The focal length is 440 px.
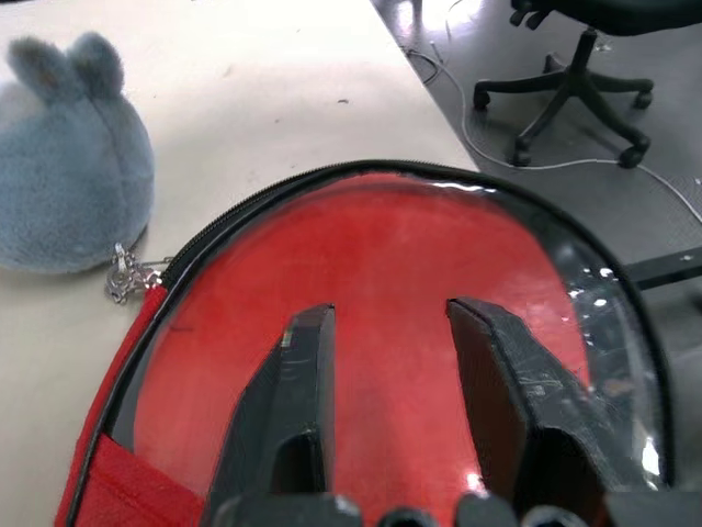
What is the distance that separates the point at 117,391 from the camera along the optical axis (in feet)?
0.453

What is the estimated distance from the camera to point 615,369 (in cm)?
13.7

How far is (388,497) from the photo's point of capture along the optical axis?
0.372ft

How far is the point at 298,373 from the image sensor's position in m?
0.070

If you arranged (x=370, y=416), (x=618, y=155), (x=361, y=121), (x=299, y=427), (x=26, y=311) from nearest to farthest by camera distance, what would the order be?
(x=299, y=427) → (x=370, y=416) → (x=26, y=311) → (x=361, y=121) → (x=618, y=155)

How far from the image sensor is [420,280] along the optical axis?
6.20 inches

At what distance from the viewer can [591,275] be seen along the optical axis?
0.514ft

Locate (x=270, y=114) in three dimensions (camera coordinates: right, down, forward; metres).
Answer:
(-0.050, -0.095, 0.265)

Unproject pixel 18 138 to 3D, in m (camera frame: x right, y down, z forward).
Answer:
(-0.116, -0.045, 0.147)

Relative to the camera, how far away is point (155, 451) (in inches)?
5.05

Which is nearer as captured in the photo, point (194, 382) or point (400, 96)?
point (194, 382)

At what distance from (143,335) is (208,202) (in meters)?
0.089

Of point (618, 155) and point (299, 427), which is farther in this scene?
point (618, 155)

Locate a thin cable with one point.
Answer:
[468,139]

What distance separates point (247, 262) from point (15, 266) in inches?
3.66

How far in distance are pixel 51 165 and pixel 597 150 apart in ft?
4.602

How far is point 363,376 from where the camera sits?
5.33 inches

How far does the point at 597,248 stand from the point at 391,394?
98mm
